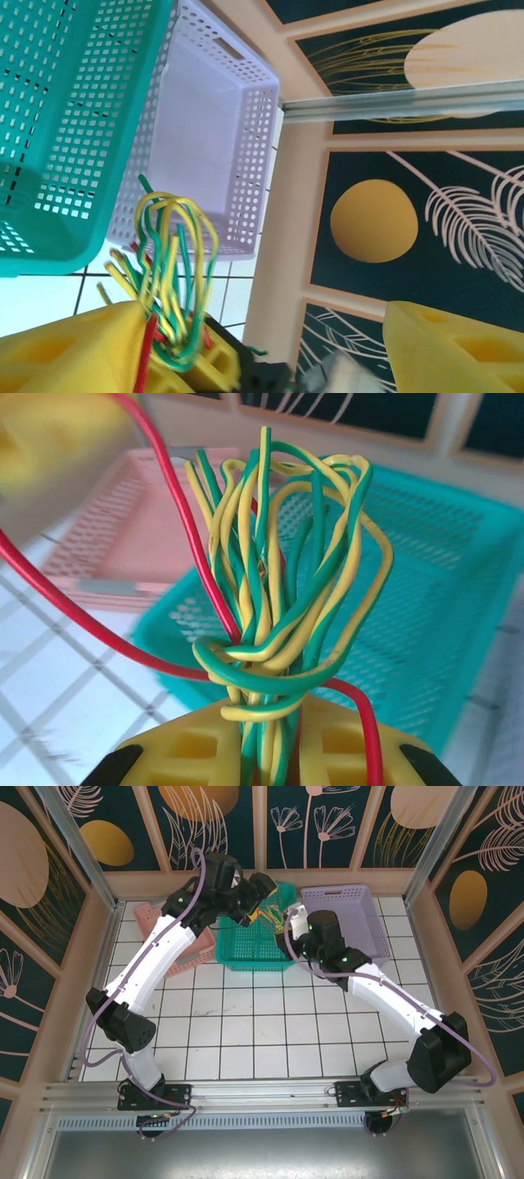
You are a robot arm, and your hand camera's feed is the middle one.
So how far away from us is the point at (395, 564) in this picture, in centimeters?

About 43.6 centimetres from the camera.

camera to the point at (216, 543) distance pls
Measure in centimeters.

Roughly 7.7 centimetres from the viewpoint.

how far away is the point at (473, 755) from the camera in this shot
Measure in centimeters.

It's 29.4 centimetres away.

Which object lies further away from the lens, the point at (455, 484) or the point at (368, 772)?

The point at (455, 484) is further.

From the camera's point of view, is the point at (463, 521) more than 22 centimetres away? (Y/N)

Y.

depth of the point at (52, 677)
Measure in centimeters.

The point at (52, 677) sits about 39.9 centimetres away.

How far is it from the point at (463, 521) over to the point at (52, 677), in centimeters?

That's roughly 52.7 centimetres.

How far is the point at (368, 772) to the point at (216, 543), in centimeters?

I'd say 5.7 centimetres.

